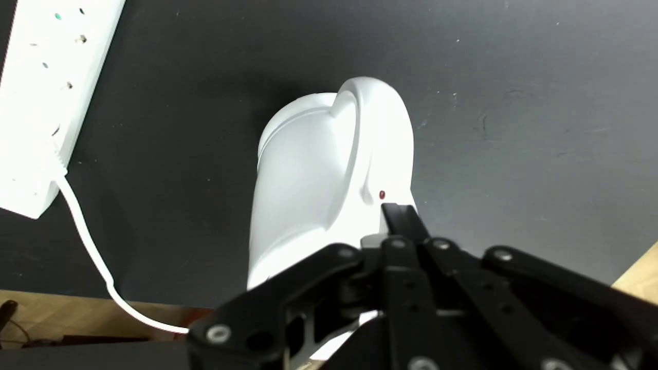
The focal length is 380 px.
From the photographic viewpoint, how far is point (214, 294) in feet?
1.62

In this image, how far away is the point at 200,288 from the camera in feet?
1.59

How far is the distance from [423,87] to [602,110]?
0.624 ft

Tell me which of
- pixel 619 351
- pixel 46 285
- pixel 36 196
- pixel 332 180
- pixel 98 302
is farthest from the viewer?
pixel 98 302

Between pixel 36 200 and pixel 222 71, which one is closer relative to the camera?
pixel 222 71

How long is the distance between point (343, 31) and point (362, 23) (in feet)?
0.06

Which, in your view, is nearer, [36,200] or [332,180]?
[332,180]

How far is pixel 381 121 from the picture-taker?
207 mm

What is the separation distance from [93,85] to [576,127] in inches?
18.03

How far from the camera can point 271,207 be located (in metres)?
0.27

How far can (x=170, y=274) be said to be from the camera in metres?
0.47

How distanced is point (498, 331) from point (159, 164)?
1.190 ft

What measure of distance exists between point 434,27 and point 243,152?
0.684 feet

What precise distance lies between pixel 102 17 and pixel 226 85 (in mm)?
100

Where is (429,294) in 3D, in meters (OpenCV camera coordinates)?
(0.025, 0.027, 0.094)

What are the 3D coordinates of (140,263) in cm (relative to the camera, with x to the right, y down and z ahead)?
(-22.7, 9.2, 45.1)

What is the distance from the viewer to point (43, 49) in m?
0.28

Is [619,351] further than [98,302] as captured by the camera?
No

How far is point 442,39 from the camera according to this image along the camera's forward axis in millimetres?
325

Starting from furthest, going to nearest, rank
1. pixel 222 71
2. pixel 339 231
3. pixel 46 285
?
pixel 46 285 → pixel 222 71 → pixel 339 231

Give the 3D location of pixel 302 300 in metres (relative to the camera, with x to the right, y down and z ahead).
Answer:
(-0.008, 0.030, 0.098)

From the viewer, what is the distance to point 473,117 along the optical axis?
0.37m

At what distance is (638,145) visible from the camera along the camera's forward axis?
40.8 centimetres
